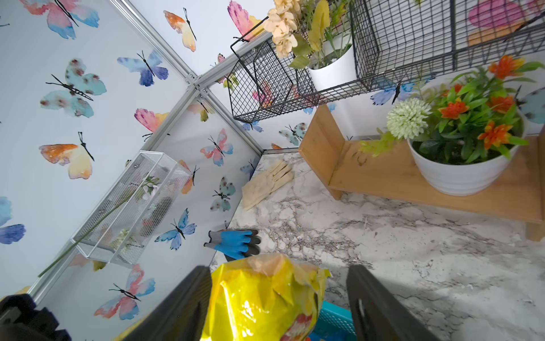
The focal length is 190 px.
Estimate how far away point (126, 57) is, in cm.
59.2
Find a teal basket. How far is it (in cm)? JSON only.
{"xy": [326, 328], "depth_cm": 40.1}
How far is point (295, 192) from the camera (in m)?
0.665
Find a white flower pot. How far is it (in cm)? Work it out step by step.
Location: (337, 74)
Endpoints: (312, 80), (354, 62)
Size in pixels = √((354 - 312)² + (80 - 62)²) = 46 px
True size ≈ 7.5 cm
Distance = focal length · true size / size in pixels = 190 · 7.5 / 46 = 31.0 cm
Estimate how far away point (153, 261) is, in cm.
64.8
